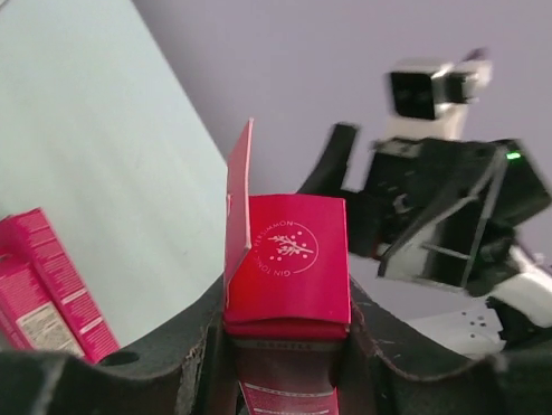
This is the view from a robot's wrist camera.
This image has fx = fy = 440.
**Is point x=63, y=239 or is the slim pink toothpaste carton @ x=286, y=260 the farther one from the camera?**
point x=63, y=239

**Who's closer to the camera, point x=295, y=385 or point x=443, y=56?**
Going with point x=295, y=385.

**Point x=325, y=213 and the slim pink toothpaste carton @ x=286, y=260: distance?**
Roughly 0.018 meters in a straight line.

